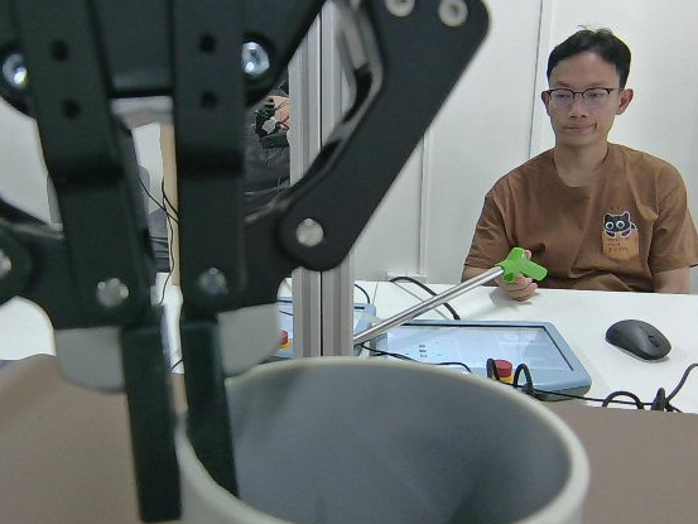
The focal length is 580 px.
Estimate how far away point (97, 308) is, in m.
0.101
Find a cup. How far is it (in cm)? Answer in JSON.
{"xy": [362, 453], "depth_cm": 15.9}
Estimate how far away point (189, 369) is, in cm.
11.6
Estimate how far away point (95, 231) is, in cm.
9.8
